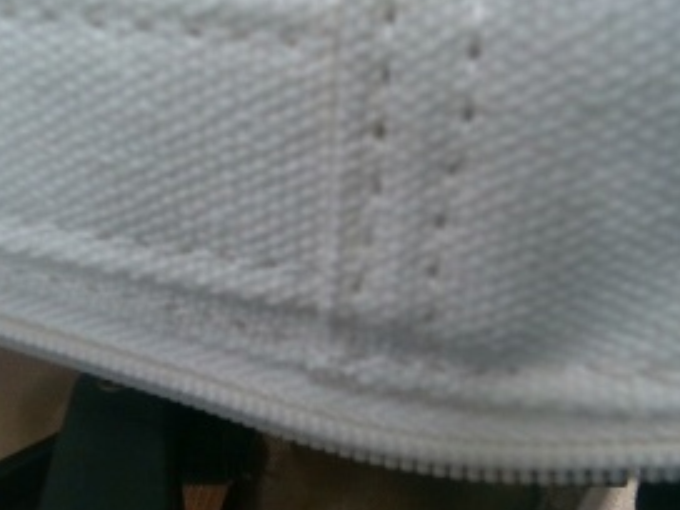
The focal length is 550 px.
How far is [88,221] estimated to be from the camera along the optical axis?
0.201ft

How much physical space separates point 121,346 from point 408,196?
36 millimetres

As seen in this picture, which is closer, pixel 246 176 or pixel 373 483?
pixel 246 176

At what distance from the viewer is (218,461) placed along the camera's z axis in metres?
0.080

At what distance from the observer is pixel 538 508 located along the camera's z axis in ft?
0.295

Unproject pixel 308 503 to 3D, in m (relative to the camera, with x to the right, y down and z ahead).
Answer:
(-0.005, 0.040, 0.088)

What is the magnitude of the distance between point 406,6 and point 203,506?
75 mm

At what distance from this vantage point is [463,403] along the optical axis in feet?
0.180

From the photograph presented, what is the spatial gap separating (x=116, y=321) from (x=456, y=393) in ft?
0.125

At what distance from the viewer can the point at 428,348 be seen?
5.5 cm

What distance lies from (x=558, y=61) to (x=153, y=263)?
1.78 inches

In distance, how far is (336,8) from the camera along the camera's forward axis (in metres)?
0.050

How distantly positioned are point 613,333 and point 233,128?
0.139ft

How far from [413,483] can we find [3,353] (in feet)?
0.259

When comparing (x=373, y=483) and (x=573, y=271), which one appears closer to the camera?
(x=573, y=271)

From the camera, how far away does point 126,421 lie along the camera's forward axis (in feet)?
0.214

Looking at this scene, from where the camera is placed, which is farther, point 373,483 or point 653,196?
point 373,483

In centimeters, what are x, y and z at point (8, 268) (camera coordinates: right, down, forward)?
(-4.0, 0.2, 6.4)

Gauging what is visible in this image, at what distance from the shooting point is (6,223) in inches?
2.51

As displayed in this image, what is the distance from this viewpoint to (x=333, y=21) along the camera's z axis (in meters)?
0.050

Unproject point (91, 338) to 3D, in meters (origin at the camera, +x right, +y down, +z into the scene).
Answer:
(-0.028, 0.009, 0.061)
